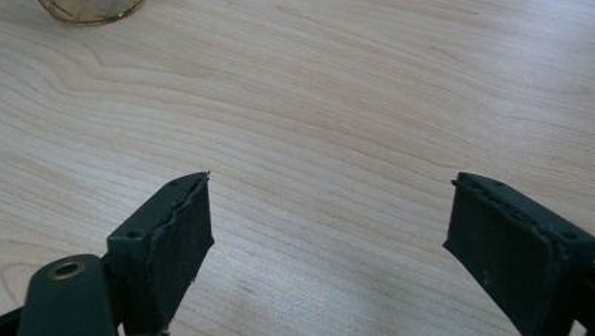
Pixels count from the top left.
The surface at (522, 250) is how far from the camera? Maybe 0.067 meters.
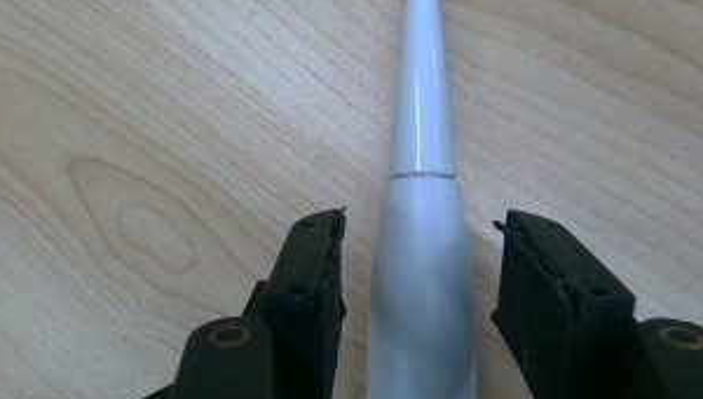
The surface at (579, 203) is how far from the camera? Maybe 0.125 meters.
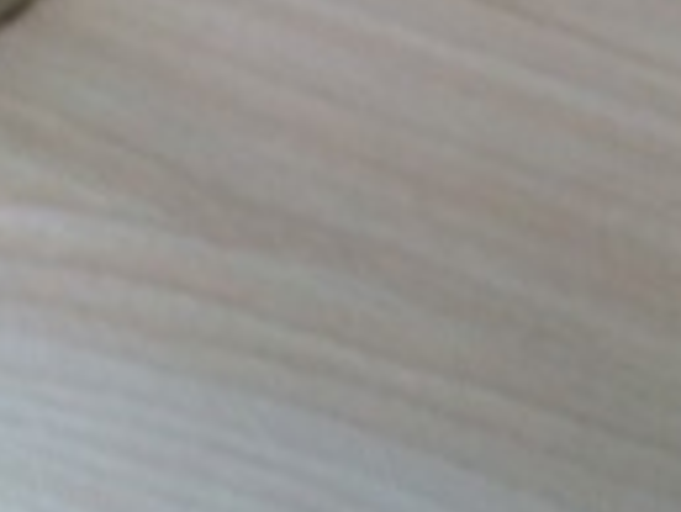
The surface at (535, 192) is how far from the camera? Maybe 0.242 meters.
